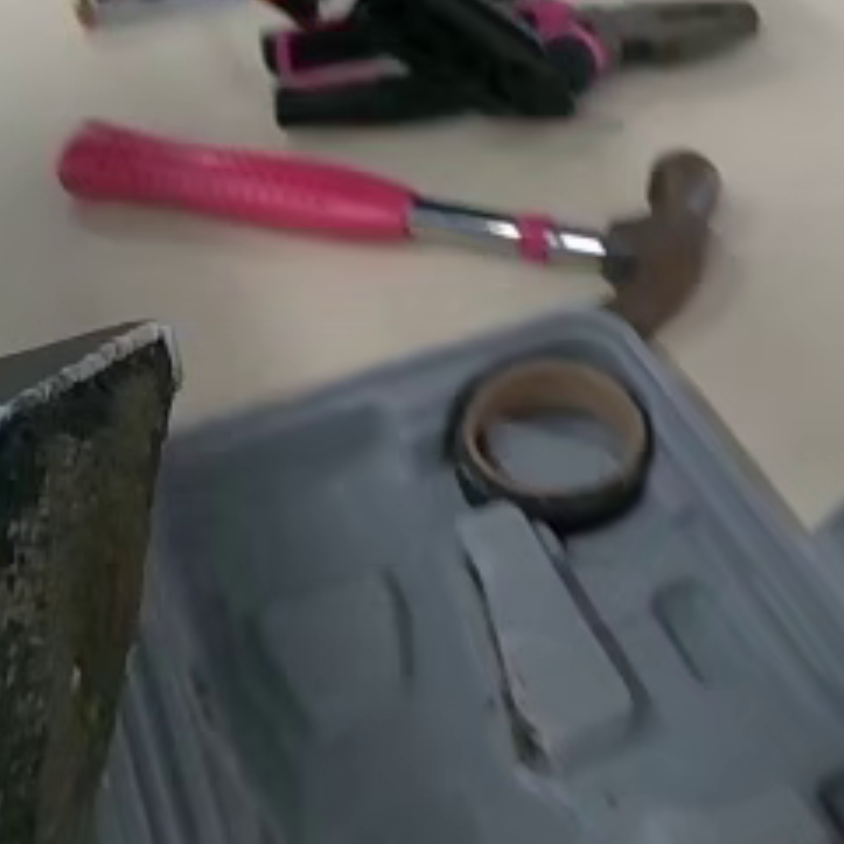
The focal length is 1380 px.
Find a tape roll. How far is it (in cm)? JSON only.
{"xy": [537, 386], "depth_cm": 30.6}
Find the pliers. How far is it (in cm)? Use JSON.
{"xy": [337, 75], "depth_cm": 40.2}
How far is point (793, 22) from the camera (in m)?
0.467
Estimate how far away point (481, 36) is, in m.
0.387
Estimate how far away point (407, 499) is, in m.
0.294
